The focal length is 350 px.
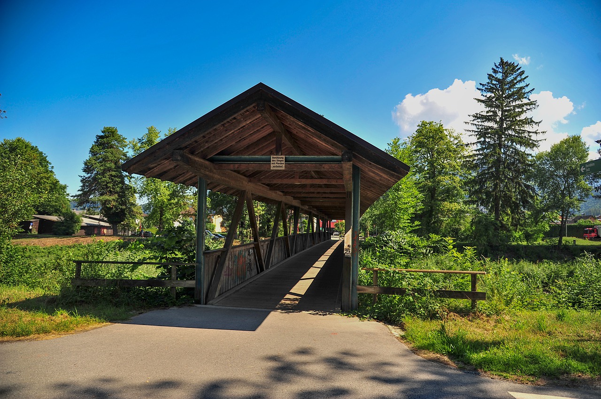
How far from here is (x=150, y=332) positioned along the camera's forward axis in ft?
16.9

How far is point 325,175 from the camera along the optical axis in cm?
1095

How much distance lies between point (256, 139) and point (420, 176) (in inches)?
1027

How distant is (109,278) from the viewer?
24.6 feet

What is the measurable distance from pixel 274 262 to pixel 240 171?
6064 millimetres

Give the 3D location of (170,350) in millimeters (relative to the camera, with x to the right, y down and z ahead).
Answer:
(-1610, 1875, 4348)

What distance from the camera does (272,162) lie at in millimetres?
6680

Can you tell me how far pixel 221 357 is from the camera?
4.16 m

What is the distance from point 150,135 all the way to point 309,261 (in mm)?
24854

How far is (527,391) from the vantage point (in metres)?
3.34

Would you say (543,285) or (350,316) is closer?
(350,316)

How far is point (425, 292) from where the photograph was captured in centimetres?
622

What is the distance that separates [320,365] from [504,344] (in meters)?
2.51

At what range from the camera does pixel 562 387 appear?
3439mm

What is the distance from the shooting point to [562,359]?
409 centimetres

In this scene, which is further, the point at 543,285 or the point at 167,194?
the point at 167,194

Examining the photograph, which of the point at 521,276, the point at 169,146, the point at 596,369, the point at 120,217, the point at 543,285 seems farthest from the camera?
the point at 120,217

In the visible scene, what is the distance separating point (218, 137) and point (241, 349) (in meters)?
3.97

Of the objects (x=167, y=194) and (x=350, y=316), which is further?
(x=167, y=194)

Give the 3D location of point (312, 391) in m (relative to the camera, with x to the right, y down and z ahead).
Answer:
(0.12, 1.80, 3.28)

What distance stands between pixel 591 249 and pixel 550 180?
8595mm

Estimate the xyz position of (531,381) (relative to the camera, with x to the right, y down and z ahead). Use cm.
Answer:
(235, 185, 357)

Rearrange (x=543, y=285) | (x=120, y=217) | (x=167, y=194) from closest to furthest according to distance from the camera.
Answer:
(x=543, y=285) → (x=167, y=194) → (x=120, y=217)
